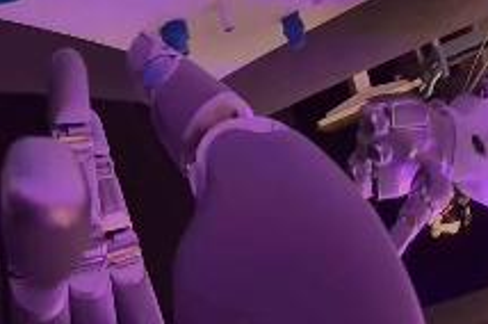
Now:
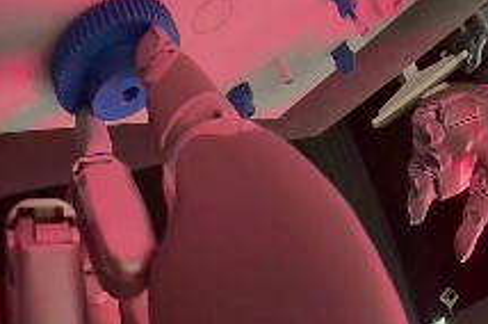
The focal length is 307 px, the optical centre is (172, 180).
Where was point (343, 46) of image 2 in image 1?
[294, 16]
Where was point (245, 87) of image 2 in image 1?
[180, 25]
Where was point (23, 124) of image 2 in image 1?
out of view
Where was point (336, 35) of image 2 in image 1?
out of view
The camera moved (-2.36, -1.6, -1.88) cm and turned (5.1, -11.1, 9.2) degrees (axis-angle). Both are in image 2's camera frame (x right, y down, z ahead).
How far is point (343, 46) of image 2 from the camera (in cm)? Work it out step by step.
Match in image 1: (294, 16)
Lens distortion: too large to triangulate
Estimated depth ~ 25.6 cm
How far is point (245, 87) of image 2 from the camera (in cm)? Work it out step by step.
Match in image 1: (180, 25)
Lens distortion: too large to triangulate
Estimated depth ~ 23.2 cm
